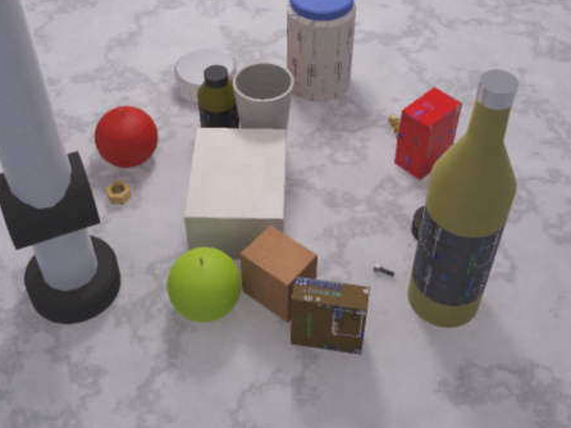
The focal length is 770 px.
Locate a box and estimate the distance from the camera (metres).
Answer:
(275, 269), 0.776 metres

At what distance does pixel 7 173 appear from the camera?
2.189 feet

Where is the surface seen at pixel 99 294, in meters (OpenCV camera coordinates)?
(-0.192, 0.082, 0.799)

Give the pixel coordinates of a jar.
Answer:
(320,37)

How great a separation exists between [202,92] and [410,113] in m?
0.25

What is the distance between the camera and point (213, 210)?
0.82 metres

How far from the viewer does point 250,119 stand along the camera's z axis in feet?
2.96

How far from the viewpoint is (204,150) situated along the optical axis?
2.873 ft

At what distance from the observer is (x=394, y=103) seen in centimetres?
103.8

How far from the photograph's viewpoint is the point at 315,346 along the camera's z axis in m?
0.79

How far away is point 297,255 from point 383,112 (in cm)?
32.1

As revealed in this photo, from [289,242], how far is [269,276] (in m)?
0.04

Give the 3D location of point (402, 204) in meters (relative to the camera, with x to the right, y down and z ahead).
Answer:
(0.140, -0.012, 0.922)

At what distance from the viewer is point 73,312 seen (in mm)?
794

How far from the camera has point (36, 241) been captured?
2.356 feet
